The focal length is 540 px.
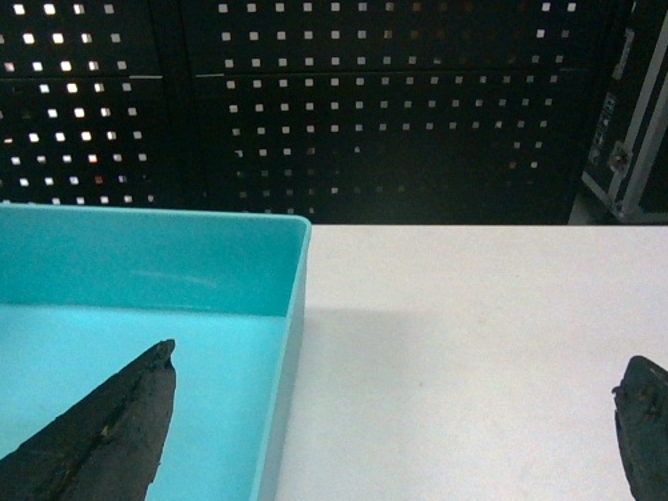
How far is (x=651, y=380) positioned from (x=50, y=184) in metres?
0.906

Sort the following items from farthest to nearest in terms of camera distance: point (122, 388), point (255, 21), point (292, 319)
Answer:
point (255, 21)
point (292, 319)
point (122, 388)

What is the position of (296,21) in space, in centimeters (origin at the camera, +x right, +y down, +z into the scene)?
(-5.0, -31.0, 71.5)

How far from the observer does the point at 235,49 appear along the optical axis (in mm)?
732

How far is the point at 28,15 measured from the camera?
69.0 cm

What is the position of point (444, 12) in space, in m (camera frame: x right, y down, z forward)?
(0.152, -0.328, 0.719)

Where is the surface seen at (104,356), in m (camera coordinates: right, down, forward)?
(-0.183, 0.085, 0.429)

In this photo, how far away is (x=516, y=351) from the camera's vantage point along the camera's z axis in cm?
44.1

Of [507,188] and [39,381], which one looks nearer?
[39,381]

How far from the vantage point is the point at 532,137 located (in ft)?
2.767

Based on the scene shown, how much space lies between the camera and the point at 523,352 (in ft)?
1.442

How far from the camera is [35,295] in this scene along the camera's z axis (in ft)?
1.527

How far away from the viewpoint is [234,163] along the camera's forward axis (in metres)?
0.834

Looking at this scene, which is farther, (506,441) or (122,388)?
(506,441)

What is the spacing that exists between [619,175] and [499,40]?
3.087 feet

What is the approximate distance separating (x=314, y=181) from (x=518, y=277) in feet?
1.409

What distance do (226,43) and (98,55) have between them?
0.174m

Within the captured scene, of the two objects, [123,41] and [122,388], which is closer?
[122,388]

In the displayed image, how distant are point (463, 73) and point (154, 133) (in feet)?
1.535

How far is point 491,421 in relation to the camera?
38.5 cm

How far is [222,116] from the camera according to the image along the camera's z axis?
0.788 metres

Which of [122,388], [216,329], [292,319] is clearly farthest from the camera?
[216,329]

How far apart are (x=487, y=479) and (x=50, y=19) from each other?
0.739 m
